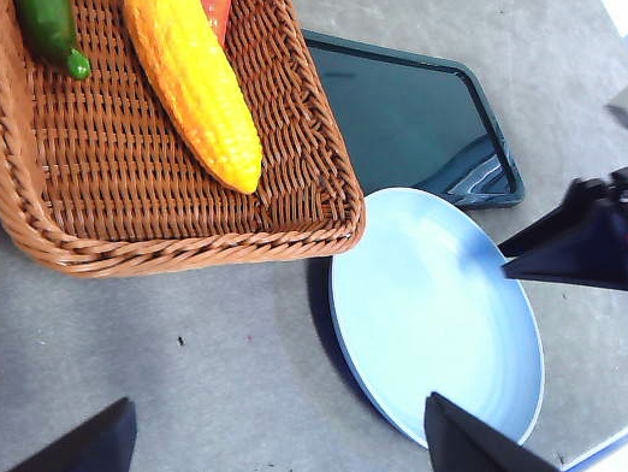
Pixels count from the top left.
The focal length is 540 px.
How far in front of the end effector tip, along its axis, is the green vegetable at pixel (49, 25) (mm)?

212 mm along the approach axis.

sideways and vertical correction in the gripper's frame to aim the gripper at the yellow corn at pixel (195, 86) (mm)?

The in-plane displacement from the gripper axis to the yellow corn at pixel (195, 86) amounts to 50 mm left and 65 mm up.

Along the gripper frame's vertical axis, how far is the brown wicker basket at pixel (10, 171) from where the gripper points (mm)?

Move the gripper 34 mm up.

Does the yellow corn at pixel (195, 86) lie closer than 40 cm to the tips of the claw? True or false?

true

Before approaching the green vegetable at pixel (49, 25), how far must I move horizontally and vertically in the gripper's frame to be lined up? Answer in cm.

It's 12.3 cm left and 9.5 cm up in the gripper's frame.

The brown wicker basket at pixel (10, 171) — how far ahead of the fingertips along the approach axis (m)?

0.115 m along the approach axis.

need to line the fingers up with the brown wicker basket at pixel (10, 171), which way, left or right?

I'm going with left.

